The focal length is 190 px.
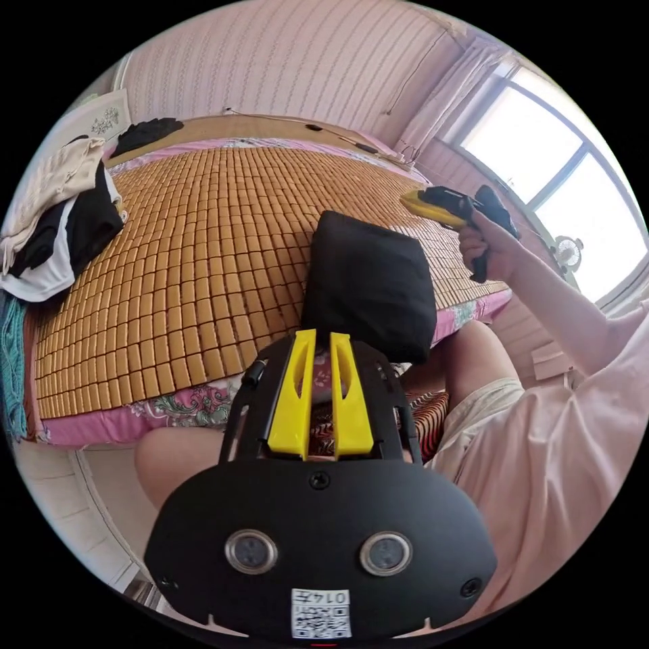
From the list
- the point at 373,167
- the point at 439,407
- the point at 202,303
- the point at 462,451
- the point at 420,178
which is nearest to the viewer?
the point at 462,451

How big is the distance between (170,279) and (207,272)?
74mm

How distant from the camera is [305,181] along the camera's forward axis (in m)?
0.535

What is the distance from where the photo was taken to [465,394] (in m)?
0.351

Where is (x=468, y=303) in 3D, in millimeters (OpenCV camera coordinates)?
(493, -93, 555)

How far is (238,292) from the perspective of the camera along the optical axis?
310mm

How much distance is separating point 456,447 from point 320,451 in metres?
0.249

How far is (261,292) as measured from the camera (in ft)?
1.067

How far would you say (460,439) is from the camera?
0.737 feet

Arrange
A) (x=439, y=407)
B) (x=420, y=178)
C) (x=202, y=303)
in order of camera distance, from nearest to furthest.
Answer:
(x=202, y=303) → (x=439, y=407) → (x=420, y=178)

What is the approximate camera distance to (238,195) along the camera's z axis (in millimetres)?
410

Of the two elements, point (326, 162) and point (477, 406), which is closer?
point (477, 406)

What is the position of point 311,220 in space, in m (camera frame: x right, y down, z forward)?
(-0.043, -0.286, 0.447)

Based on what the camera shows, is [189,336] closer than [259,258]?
Yes

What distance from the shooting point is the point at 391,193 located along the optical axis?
716 millimetres

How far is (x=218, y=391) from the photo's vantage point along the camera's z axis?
0.820 ft

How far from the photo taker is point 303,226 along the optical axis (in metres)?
0.424

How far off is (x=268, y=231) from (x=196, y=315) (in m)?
0.245

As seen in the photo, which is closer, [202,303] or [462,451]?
[462,451]

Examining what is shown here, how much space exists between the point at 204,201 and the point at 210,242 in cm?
17.9

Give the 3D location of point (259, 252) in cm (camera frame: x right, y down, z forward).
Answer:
(-14.1, -15.9, 35.4)

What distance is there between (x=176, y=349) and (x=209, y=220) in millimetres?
305

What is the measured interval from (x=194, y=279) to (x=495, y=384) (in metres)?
0.645
